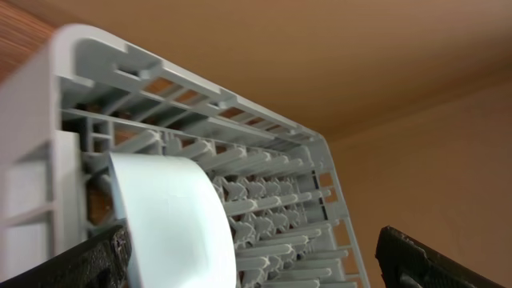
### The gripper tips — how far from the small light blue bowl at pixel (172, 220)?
4.3 centimetres

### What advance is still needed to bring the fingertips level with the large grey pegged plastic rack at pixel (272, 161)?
29.5 centimetres

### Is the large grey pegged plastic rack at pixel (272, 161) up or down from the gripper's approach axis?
down

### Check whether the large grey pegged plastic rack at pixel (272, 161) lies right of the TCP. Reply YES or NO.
YES

